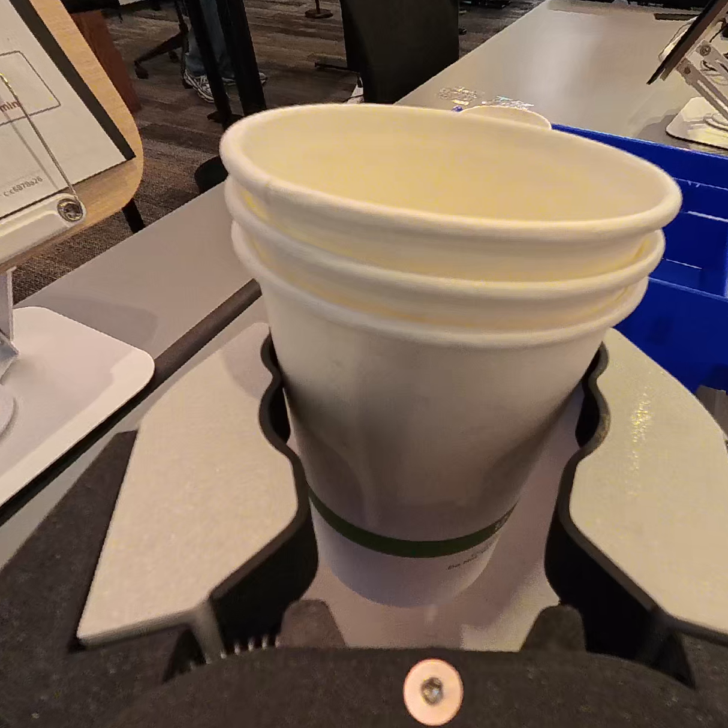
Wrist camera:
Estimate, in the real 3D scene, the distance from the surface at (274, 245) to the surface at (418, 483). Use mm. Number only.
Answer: 59
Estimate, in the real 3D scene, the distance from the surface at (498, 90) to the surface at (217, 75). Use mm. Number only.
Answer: 1307
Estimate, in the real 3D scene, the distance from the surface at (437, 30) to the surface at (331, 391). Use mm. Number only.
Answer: 1430
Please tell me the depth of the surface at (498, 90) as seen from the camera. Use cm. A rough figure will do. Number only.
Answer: 89
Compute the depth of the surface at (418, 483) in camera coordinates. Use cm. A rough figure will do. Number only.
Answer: 11
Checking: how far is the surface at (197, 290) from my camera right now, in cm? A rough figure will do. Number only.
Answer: 46
